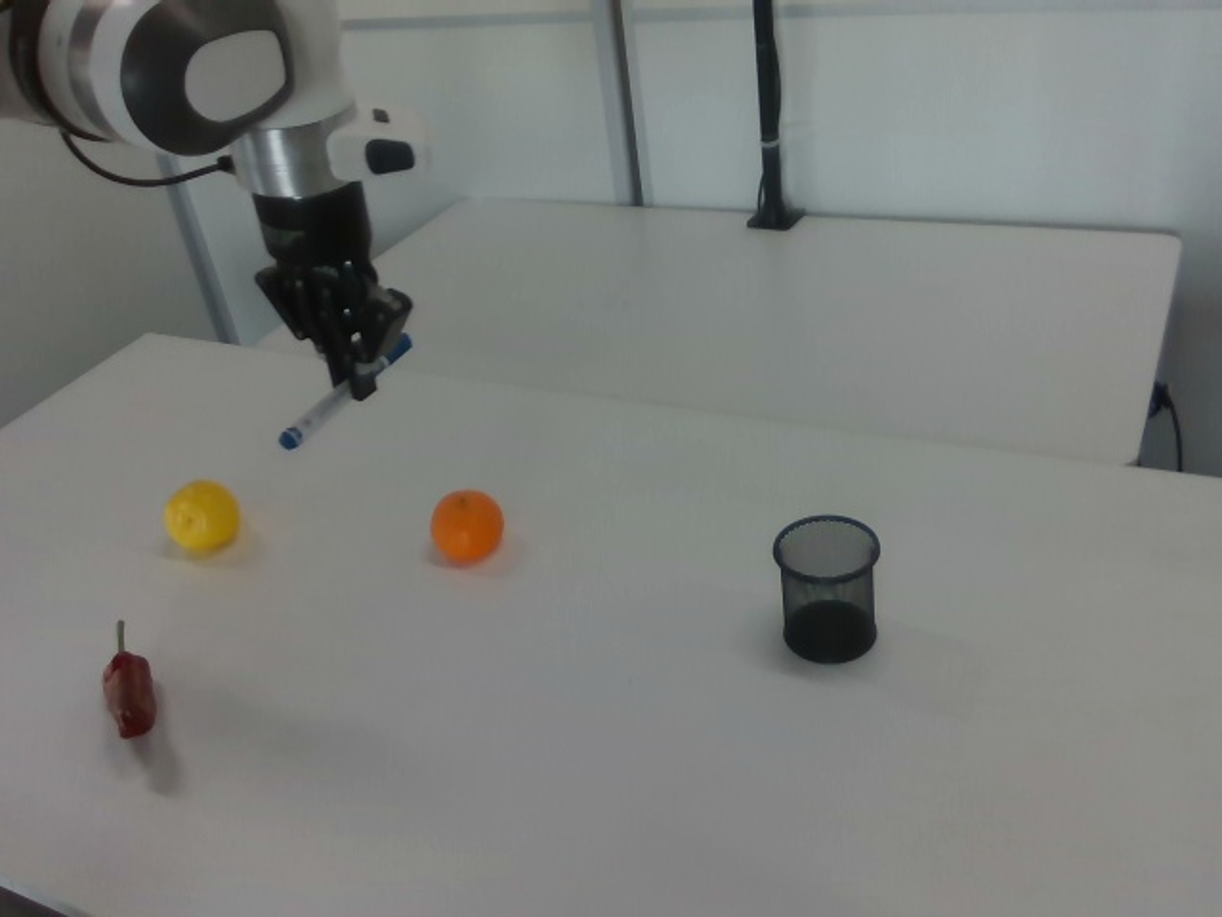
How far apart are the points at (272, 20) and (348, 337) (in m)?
0.242
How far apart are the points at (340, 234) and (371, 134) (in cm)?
7.3
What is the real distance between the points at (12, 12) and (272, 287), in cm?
25.7
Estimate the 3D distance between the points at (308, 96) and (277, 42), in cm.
5.4
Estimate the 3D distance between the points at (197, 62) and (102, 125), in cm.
7.2
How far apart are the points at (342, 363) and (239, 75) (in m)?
0.276
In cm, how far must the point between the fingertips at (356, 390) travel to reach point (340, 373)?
1.9
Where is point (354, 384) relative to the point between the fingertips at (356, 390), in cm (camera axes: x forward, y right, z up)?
-2.1, 0.3, 0.3
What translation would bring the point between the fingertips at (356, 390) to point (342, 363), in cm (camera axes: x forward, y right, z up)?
-1.1, -0.8, 2.0
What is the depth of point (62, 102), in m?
0.663
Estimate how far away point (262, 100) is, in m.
0.678
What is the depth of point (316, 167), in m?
0.751
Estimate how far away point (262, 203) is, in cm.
78.3
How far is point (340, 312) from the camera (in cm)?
83.6
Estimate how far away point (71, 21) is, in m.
0.641
